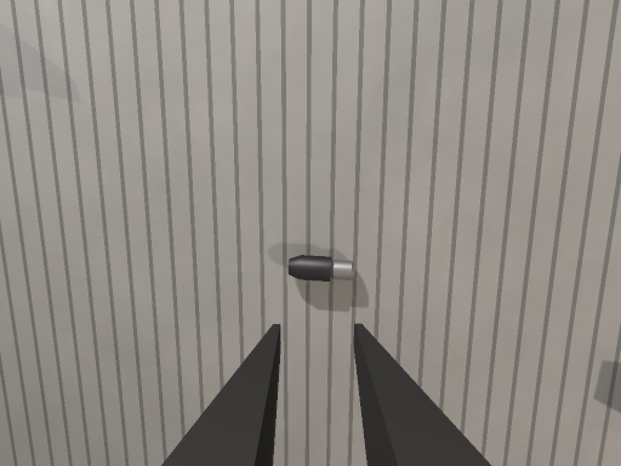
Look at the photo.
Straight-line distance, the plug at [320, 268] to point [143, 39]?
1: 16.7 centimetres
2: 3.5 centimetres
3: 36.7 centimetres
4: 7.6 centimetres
1
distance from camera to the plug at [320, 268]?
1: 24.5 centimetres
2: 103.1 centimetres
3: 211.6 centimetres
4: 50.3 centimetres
1
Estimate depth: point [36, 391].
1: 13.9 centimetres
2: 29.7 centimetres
2
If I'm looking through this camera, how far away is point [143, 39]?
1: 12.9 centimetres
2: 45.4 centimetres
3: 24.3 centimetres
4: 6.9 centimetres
3
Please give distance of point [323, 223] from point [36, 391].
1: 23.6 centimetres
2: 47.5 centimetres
1
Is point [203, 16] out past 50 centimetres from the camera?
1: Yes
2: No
2
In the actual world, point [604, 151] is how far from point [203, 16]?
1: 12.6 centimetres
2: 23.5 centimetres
2
